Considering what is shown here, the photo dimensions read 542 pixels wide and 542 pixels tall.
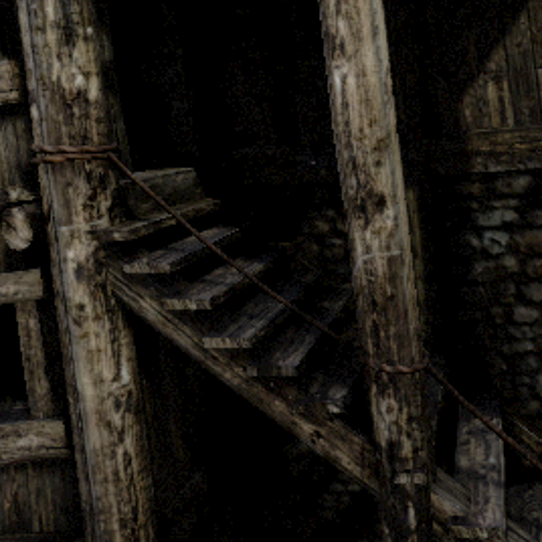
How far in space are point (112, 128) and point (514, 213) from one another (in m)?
3.70

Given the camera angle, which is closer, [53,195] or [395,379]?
[395,379]

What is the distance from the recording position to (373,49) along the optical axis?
13.0 feet

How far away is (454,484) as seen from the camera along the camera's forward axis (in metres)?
4.70

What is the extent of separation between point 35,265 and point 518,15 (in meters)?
4.71

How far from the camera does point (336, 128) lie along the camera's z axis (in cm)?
417

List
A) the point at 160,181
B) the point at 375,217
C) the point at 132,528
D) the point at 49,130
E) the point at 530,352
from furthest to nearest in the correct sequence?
the point at 530,352 → the point at 160,181 → the point at 132,528 → the point at 49,130 → the point at 375,217

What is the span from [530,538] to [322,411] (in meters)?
1.76

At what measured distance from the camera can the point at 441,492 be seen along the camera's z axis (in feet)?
14.9

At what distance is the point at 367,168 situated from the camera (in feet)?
13.4

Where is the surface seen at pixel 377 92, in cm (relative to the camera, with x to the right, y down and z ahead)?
(69, -116, 402)

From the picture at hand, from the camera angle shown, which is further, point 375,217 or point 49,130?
point 49,130

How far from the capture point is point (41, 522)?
5917 mm

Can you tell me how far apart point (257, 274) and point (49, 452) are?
217 cm

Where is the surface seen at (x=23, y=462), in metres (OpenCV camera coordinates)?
(-1.95, 1.50, 5.73)

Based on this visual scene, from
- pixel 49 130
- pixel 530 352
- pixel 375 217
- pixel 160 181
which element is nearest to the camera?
pixel 375 217

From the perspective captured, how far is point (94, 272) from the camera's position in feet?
16.4

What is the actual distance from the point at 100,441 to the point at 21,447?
88cm

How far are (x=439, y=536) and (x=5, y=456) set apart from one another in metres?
3.54

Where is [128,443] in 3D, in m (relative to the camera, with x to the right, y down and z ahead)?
(-1.04, 1.28, 5.27)

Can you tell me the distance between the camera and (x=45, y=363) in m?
5.52

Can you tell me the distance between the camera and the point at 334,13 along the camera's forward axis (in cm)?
395

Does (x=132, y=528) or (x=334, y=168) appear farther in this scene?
(x=334, y=168)
